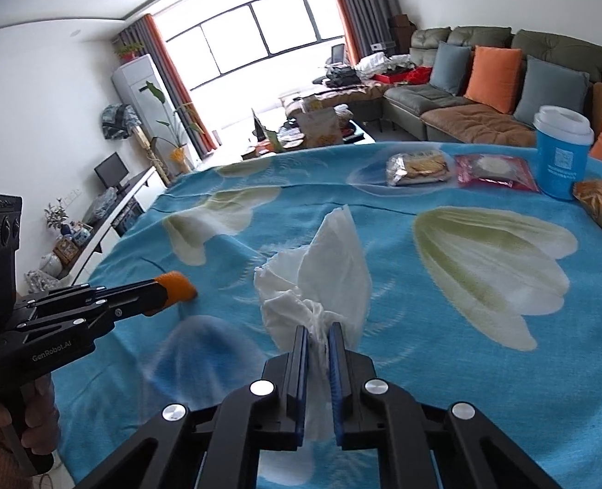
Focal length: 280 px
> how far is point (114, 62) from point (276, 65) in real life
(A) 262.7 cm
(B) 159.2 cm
(A)
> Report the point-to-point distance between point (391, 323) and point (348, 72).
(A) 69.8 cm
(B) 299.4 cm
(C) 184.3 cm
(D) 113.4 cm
(B)
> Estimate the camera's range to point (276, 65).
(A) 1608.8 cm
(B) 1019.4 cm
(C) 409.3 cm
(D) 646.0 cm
(C)
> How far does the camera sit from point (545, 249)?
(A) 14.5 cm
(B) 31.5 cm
(A)
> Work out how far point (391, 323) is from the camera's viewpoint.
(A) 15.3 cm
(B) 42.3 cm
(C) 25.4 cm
(A)
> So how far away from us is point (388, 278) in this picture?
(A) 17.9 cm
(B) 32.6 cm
(A)
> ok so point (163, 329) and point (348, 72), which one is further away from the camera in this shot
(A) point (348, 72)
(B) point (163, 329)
(A)
